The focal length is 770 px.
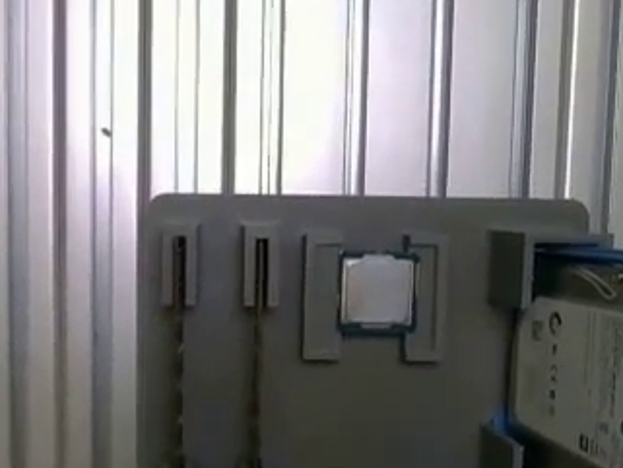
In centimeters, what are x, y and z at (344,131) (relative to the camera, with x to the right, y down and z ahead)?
(1.4, -4.8, 37.0)

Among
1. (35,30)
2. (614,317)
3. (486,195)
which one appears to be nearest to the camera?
(614,317)

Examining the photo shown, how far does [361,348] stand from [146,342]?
10.1cm

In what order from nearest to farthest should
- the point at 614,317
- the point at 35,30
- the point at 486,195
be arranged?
the point at 614,317
the point at 35,30
the point at 486,195

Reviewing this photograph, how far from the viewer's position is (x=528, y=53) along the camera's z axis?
15.06 inches

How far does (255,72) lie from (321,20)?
0.127 ft

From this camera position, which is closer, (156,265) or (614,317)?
(614,317)

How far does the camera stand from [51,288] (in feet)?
1.15

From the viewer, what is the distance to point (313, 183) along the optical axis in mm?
368

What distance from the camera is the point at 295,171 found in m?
0.37

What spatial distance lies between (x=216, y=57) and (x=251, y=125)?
0.04 metres

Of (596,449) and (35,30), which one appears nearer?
(596,449)

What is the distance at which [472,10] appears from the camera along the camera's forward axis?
0.38 m

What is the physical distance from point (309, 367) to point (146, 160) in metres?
0.12

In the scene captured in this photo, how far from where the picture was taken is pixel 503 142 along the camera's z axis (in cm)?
38.0

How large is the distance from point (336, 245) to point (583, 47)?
0.491 feet

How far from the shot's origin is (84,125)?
35.3 cm

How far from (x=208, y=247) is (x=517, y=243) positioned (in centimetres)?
13.4

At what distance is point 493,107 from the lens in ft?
1.24

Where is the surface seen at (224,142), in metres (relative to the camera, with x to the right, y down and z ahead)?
(-0.041, -0.043, 0.362)

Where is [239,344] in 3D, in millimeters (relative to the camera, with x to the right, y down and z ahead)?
(-34, 52, 355)

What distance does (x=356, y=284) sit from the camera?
13.88 inches
